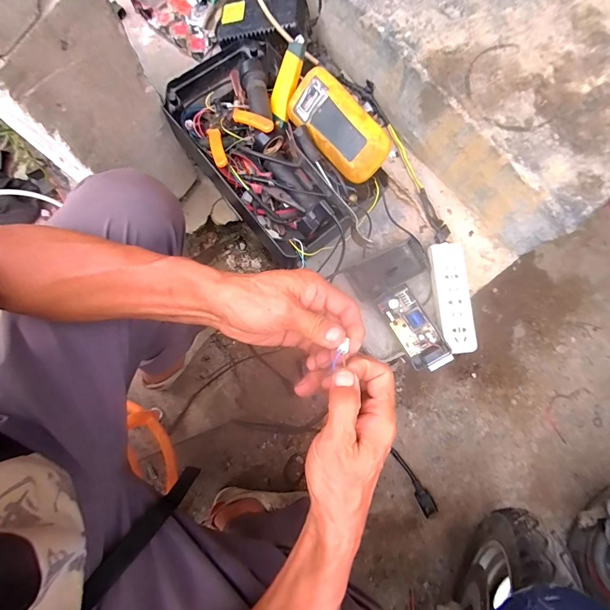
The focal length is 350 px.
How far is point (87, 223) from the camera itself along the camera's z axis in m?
0.36

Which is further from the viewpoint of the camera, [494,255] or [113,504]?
[494,255]

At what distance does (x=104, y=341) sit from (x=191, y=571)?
28.6 centimetres

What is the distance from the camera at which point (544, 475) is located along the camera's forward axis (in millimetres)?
784

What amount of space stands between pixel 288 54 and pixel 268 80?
0.176 feet

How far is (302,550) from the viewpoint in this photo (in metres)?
0.29

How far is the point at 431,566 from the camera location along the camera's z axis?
0.74 m

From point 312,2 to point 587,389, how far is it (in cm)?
100.4

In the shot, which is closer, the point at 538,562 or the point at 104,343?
the point at 104,343

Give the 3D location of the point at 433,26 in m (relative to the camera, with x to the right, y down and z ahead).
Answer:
(0.200, -0.433, 0.538)

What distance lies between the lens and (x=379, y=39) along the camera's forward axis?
0.55m

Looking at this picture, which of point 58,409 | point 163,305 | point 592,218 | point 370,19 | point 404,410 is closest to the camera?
point 163,305

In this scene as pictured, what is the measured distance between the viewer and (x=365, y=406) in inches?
11.40

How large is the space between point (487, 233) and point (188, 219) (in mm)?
590

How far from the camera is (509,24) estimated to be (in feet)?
1.78

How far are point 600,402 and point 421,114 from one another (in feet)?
2.55

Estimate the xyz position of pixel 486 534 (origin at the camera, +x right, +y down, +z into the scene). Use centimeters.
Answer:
(34.3, 43.3, 65.4)

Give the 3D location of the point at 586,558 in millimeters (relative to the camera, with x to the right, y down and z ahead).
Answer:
(536, 483, 658)

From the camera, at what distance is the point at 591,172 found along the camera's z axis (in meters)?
0.50

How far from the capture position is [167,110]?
53.0 cm

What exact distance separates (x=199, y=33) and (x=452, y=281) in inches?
26.04

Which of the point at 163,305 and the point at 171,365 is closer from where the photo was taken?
the point at 163,305

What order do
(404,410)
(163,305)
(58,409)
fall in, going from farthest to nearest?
1. (404,410)
2. (58,409)
3. (163,305)
